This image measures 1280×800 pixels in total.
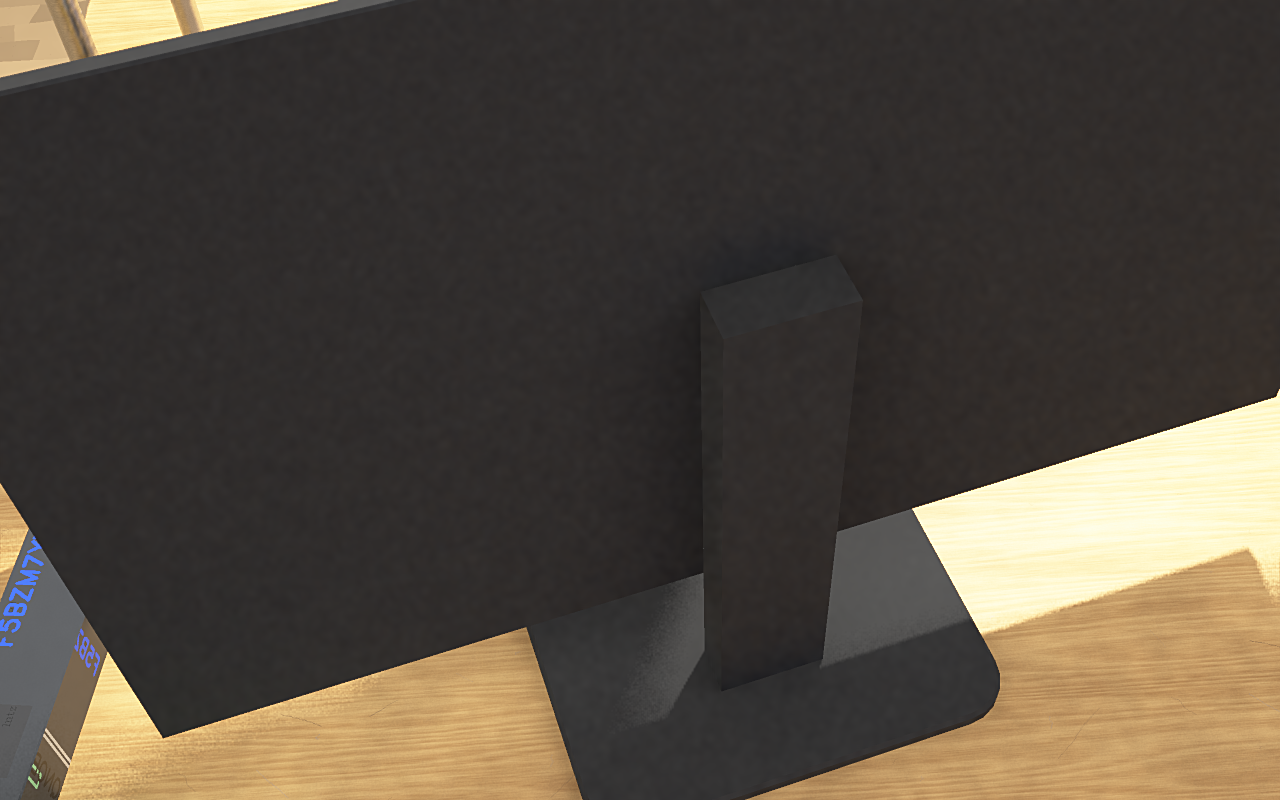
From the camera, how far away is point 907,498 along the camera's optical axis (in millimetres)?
726

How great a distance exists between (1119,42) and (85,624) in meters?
0.565

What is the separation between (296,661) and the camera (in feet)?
2.171

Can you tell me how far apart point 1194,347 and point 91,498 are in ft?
1.612

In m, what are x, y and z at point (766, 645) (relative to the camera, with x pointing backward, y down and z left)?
(-0.735, 0.120, -0.062)

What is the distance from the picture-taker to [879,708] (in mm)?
747

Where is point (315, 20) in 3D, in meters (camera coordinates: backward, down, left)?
(-0.424, -0.107, 0.092)

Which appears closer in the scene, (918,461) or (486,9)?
(486,9)

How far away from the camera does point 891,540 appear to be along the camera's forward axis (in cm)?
80.9

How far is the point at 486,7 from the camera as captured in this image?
0.439 m

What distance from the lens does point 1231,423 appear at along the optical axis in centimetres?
86.1

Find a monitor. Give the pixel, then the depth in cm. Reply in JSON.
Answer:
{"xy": [614, 341], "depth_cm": 56.9}

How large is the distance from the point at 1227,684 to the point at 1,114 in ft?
2.054

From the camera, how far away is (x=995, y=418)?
27.45 inches

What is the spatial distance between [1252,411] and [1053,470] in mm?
126

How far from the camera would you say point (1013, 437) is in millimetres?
715

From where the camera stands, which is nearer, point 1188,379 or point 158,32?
point 1188,379
